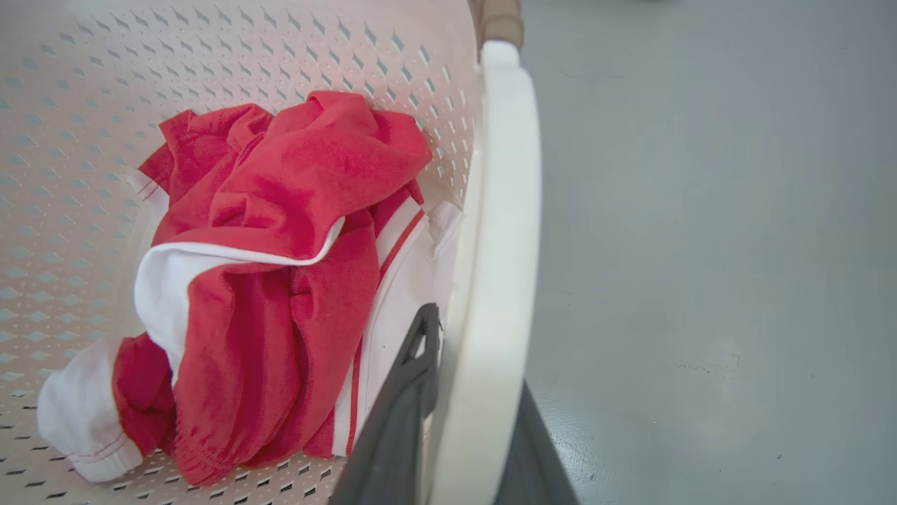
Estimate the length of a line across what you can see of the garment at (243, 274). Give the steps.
True span: about 19.1 cm
Edges: (166, 449), (325, 92)
Span in pixels = sqrt((325 - 166)^2 + (449 - 92)^2) = 391 px
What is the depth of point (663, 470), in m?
0.192
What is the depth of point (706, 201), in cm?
20.7
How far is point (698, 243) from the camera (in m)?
0.204
